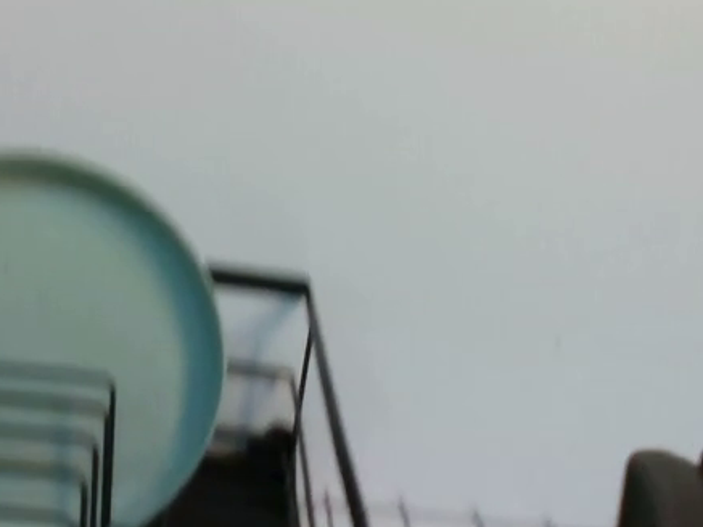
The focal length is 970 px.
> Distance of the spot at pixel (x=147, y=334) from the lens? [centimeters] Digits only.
51.0
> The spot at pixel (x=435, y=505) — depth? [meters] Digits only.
0.621
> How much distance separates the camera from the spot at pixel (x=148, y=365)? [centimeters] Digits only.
51.2
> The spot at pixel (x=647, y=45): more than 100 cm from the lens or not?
no
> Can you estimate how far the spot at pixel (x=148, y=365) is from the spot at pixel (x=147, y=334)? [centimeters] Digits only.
1.6
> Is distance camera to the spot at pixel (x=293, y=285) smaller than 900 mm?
yes
